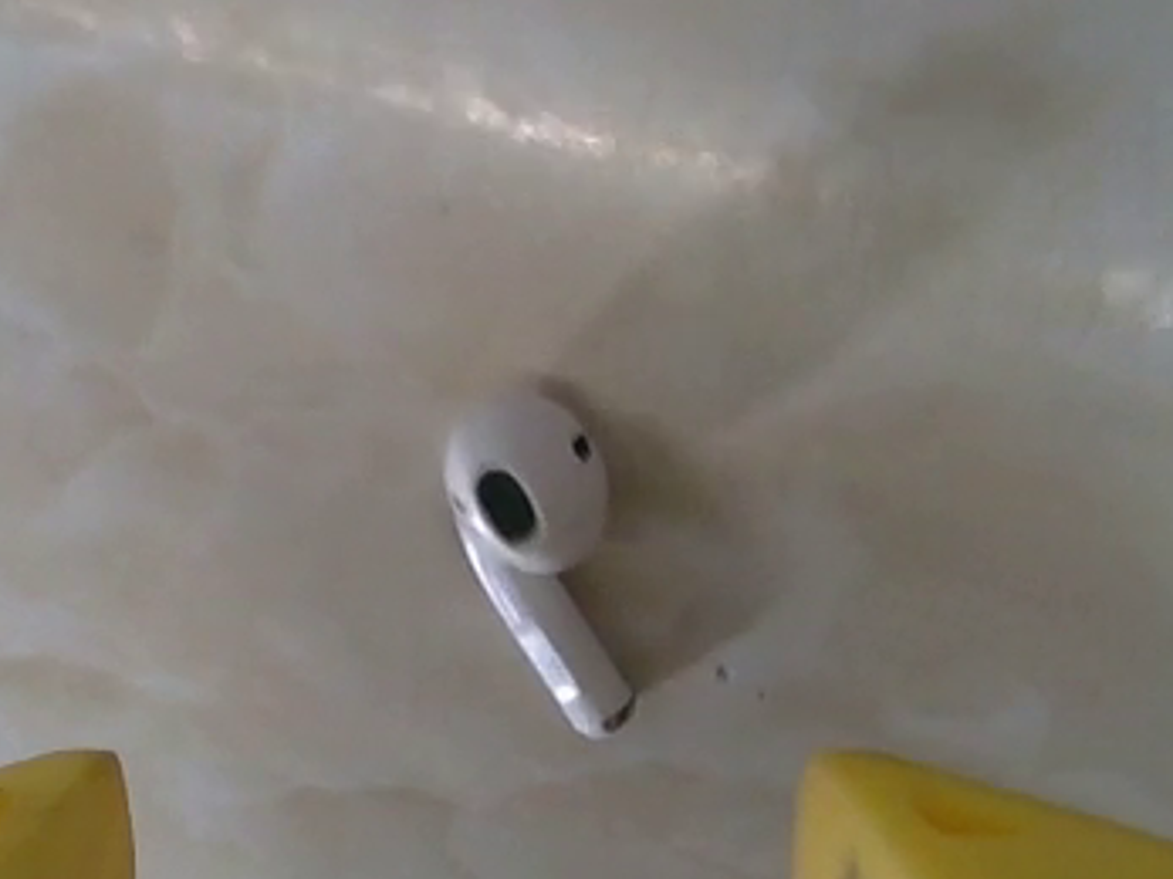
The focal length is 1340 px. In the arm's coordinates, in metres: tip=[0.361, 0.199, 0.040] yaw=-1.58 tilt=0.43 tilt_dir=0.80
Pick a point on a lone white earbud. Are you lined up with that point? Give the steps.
Lone white earbud: pixel (529, 539)
Where the gripper would land: (565, 650)
Offset right in the image ≈ 0.000 m
Offset up in the image ≈ 0.015 m
Image right, in the arm's axes = (cos(yaw), sin(yaw)) = (cos(-1.58), sin(-1.58)) = (-0.009, -1.000)
Image up, in the arm's axes = (-sin(yaw), cos(yaw)) = (1.000, -0.009)
Move = offset right · image right + offset up · image up = 0.000 · (-0.009, -1.000) + 0.015 · (1.000, -0.009) = (0.015, 0.000) m
New position = tip + move = (0.361, 0.199) + (0.015, 0.000) = (0.376, 0.199) m
Distance to move = √(0.015² + 0.000²) = 0.015 m
Lined up (within 0.02 m)? 0.015 < 0.02, so yes
